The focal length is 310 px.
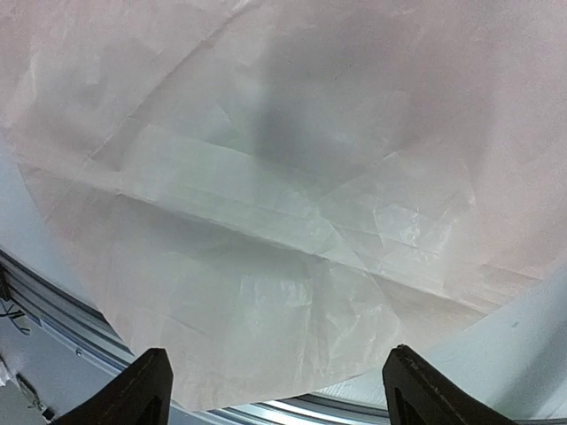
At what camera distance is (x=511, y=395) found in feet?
0.68

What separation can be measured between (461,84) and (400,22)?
0.169 ft

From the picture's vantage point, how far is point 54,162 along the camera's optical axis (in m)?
0.25

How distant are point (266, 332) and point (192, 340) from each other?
0.264 feet

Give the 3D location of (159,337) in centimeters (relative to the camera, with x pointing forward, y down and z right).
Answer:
(28.3, 12.9, -12.1)

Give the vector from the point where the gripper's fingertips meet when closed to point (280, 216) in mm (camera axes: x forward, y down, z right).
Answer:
(112, -49, 0)

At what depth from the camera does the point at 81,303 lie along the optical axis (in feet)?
1.00

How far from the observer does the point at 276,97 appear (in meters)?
0.18

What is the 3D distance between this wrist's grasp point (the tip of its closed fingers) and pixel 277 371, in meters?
0.19

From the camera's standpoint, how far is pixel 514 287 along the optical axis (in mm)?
179

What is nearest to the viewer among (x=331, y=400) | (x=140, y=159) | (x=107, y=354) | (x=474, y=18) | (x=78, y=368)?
(x=474, y=18)

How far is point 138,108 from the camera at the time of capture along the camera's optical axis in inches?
8.09

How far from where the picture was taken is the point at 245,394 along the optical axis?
0.27m

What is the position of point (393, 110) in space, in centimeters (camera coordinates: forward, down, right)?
(16.6, -6.1, 6.9)

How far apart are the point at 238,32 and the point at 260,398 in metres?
0.31

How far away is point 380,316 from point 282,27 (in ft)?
0.69

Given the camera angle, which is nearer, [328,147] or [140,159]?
[328,147]

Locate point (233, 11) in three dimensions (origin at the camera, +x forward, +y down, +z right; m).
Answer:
(0.167, -0.131, -0.028)

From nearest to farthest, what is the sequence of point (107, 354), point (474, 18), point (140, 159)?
point (474, 18)
point (140, 159)
point (107, 354)

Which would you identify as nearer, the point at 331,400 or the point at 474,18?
the point at 474,18

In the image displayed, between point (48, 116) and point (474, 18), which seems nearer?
point (474, 18)

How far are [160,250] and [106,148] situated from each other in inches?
3.85

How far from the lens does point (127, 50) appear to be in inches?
7.56

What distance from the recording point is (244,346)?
0.26 meters

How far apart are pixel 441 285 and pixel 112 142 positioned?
0.28m

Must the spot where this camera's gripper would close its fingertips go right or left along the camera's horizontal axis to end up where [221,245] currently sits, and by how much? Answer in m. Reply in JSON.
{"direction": "left", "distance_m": 0.044}

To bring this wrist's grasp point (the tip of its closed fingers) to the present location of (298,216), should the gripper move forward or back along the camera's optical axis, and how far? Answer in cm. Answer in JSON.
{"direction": "forward", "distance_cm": 10.9}
